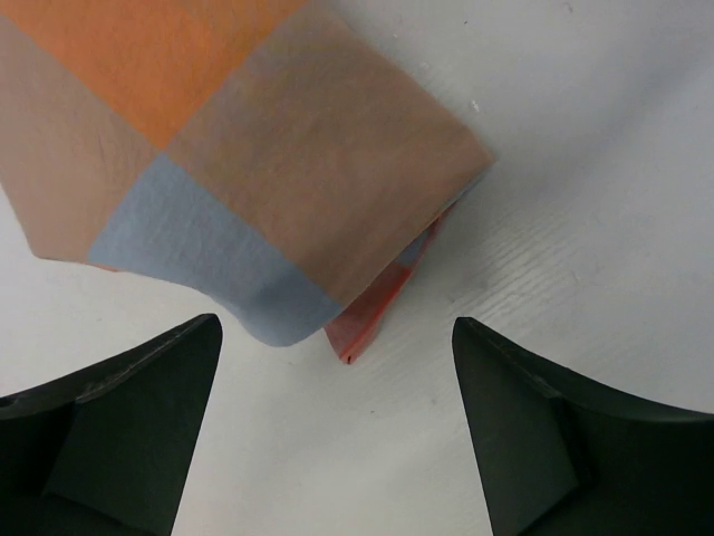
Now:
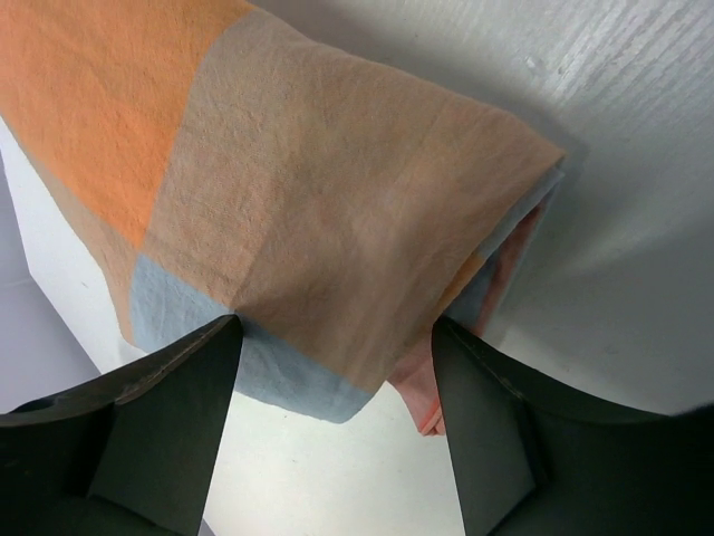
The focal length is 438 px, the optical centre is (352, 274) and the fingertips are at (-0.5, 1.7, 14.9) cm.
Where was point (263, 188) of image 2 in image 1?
[304, 127]
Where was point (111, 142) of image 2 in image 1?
[162, 44]
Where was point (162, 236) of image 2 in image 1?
[195, 143]
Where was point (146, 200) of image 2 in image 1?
[187, 107]
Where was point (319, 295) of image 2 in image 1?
[322, 222]
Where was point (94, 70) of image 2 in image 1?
out of view
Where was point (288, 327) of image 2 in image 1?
[292, 244]
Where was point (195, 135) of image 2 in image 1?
[261, 68]
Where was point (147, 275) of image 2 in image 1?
[163, 176]
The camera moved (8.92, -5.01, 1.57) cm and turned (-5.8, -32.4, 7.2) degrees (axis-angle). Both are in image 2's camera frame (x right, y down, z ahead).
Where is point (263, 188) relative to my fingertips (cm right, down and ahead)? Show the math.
Same point in image 1: (304, 127)
Lens distortion: small
With the camera's turn undone = (304, 127) rotated by (5.8, 32.4, -7.2) degrees = (545, 49)
Shift in x = 545 - 263 = 282 px
Pixels from centre = 545 - 352 = 193 px
Depth = (focal length × move right - pixels from centre × move ahead) / shift = (438 × 8.92 - 193 × 1.57) / 282 = (3906.96 - 303.01) / 282 = 3603.95 / 282 = 12.8 cm
Right of the camera = (x - centre x) × depth / focal length = (263 - 352) × 12.8 / 438 = -2.6 cm
Down from the camera = (y - centre y) × depth / focal length = (188 - 274) × 12.8 / 438 = -2.5 cm
Offset = (right, down, depth) - fingertips = (-2.6, -2.5, 12.8) - (-0.5, 1.7, 14.9) = (-2.1, -4.2, -2.1) cm
Would the fingertips close on that exact spot? no
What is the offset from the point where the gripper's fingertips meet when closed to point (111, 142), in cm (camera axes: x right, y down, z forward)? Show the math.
Same point in image 1: (162, 44)
Lens distortion: small
With the camera's turn undone = (162, 44) rotated by (5.8, 32.4, -7.2) degrees = (389, 18)
Shift in x = 389 - 111 = 278 px
Pixels from centre = 389 - 352 = 37 px
Depth = (focal length × move right - pixels from centre × move ahead) / shift = (438 × 8.92 - 37 × 1.57) / 278 = (3906.96 - 58.09) / 278 = 3848.87 / 278 = 13.8 cm
Right of the camera = (x - centre x) × depth / focal length = (111 - 352) × 13.8 / 438 = -7.6 cm
Down from the camera = (y - centre y) × depth / focal length = (142 - 274) × 13.8 / 438 = -4.2 cm
Offset = (right, down, depth) - fingertips = (-7.6, -4.2, 13.8) - (-0.5, 1.7, 14.9) = (-7.1, -5.9, -1.1) cm
Would the fingertips close on that exact spot? no
